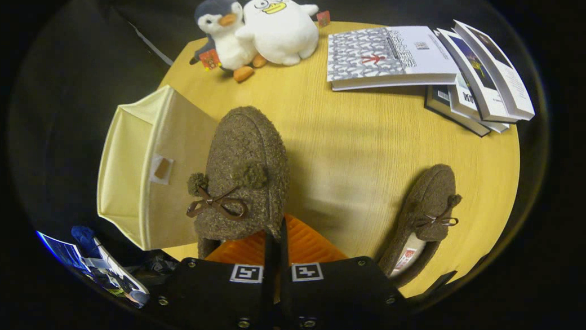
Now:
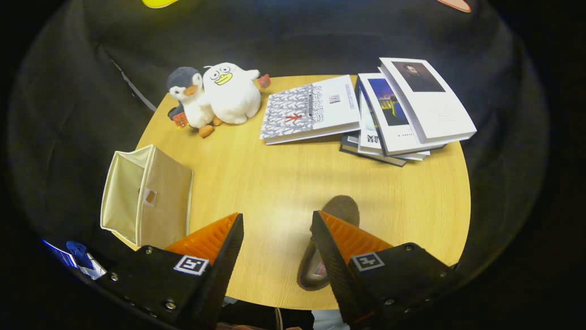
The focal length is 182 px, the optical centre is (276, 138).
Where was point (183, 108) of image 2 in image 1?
[215, 43]
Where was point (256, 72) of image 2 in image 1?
[313, 7]
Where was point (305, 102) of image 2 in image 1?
[383, 44]
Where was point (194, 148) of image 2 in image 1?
[226, 96]
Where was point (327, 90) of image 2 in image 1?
[407, 36]
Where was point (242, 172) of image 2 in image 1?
[301, 128]
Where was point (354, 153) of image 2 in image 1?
[440, 112]
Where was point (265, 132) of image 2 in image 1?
[334, 73]
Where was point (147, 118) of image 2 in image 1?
[164, 72]
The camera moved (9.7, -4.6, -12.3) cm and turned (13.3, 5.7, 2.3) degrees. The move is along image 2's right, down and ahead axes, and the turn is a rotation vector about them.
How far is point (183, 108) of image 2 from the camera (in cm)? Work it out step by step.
In image 1: (215, 43)
Lens distortion: too large to triangulate
Depth ~ 46.4 cm
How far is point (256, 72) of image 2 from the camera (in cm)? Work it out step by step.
In image 1: (313, 7)
Lens distortion: too large to triangulate
Depth ~ 48.6 cm
